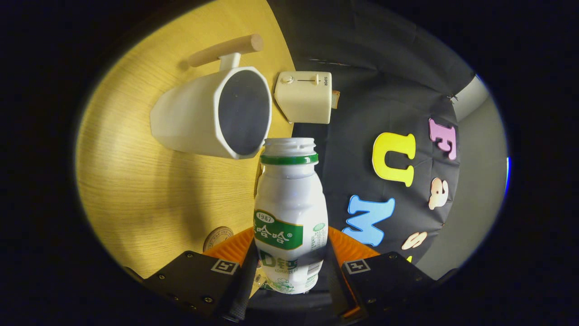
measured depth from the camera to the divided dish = not in the image
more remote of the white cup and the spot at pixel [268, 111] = the spot at pixel [268, 111]
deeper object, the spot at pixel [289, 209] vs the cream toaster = the cream toaster
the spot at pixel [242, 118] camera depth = 141 mm
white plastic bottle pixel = [289, 213]
